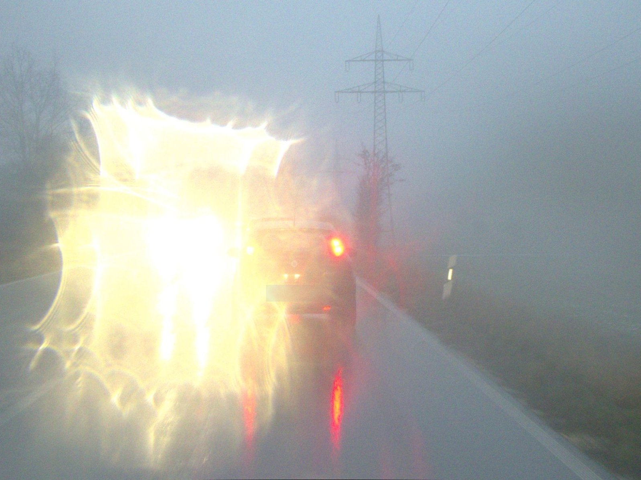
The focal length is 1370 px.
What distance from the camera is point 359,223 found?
17.4 meters

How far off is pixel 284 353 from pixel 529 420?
7.06m

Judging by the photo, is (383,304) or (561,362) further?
(383,304)

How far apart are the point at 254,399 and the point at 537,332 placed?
148 inches

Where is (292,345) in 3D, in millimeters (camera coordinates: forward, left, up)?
(17280, 358, -1325)

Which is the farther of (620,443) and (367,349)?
(367,349)

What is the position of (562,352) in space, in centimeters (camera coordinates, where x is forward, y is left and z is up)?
(1476, -260, -120)

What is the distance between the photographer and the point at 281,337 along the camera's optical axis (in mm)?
17290

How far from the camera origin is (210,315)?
57.1 feet

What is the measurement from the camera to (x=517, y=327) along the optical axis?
17.5 m

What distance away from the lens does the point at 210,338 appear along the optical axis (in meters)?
17.2

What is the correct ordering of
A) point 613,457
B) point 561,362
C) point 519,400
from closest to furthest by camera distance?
1. point 613,457
2. point 519,400
3. point 561,362

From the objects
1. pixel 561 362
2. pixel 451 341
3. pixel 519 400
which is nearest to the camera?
pixel 519 400

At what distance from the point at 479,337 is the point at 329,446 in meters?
2.34

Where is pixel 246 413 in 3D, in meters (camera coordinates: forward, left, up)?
(17.15, 0.92, -2.15)

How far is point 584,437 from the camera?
9.65 metres

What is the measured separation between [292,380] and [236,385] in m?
0.70

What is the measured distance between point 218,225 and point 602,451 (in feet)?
174

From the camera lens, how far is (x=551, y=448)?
9.43 meters

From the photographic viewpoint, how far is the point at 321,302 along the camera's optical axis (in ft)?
56.8

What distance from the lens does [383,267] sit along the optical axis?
17.3 meters

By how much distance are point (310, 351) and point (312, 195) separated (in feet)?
6.41

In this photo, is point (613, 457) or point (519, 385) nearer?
point (613, 457)
